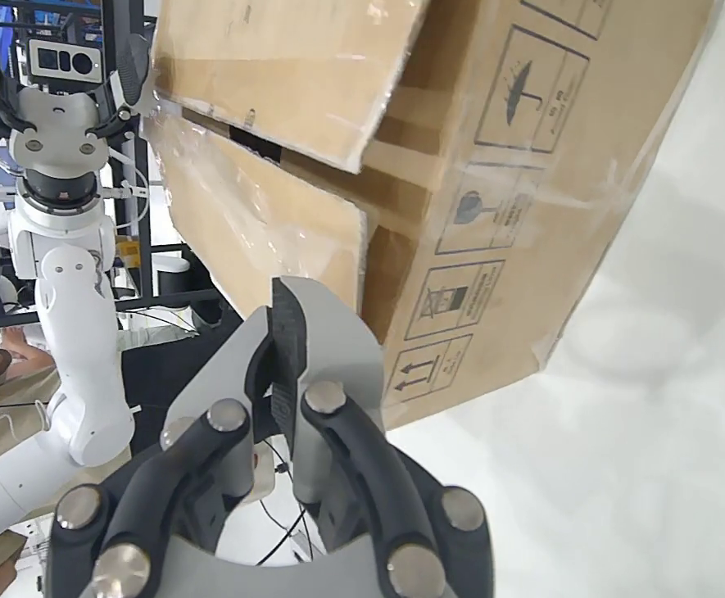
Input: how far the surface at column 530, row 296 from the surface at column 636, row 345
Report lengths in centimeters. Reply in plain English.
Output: Roughly 7.6 cm in a straight line.
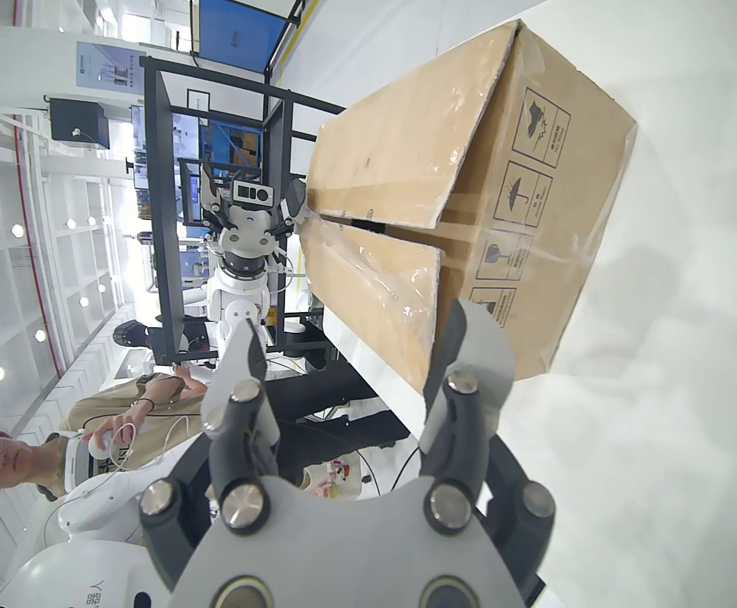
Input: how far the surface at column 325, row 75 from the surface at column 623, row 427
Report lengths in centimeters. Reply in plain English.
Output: Roughly 261.2 cm in a straight line.
